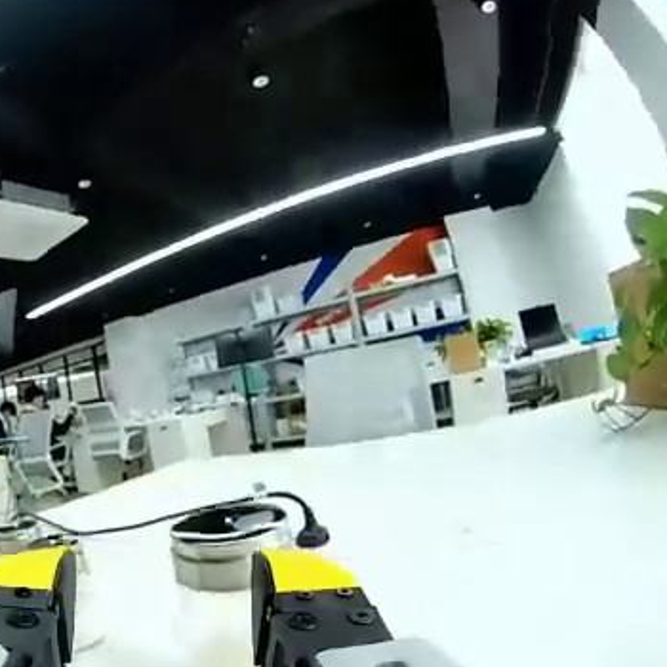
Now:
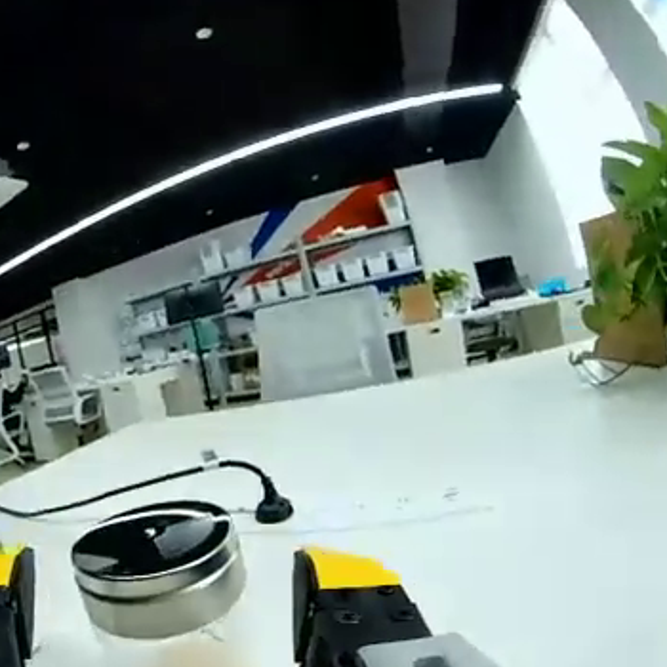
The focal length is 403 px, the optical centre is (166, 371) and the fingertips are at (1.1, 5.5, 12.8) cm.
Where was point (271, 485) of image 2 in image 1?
[312, 514]
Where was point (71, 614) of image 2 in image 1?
[115, 621]
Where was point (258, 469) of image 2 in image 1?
[301, 500]
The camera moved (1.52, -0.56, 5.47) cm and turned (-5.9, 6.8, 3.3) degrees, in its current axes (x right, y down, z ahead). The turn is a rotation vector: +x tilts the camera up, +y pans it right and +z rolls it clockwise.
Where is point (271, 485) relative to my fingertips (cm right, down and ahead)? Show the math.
Same point in image 1: (312, 514)
Lens distortion: too large to triangulate
Depth ≈ 35.8 cm
Right of the camera ≈ 9.9 cm
Down from the camera ≈ 10.7 cm
Offset = (right, down, depth) - fingertips = (9.9, 10.7, 35.8) - (1.1, 5.5, 12.8) = (8.8, 5.2, 23.0) cm
Between the fingers? no
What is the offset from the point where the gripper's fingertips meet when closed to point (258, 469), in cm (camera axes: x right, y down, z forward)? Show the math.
Same point in image 1: (301, 500)
Lens distortion: too large to triangulate
Depth ≈ 36.4 cm
Right of the camera ≈ 8.6 cm
Down from the camera ≈ 9.3 cm
Offset = (right, down, depth) - fingertips = (8.6, 9.3, 36.4) - (1.1, 5.5, 12.8) = (7.5, 3.8, 23.6) cm
Between the fingers? no
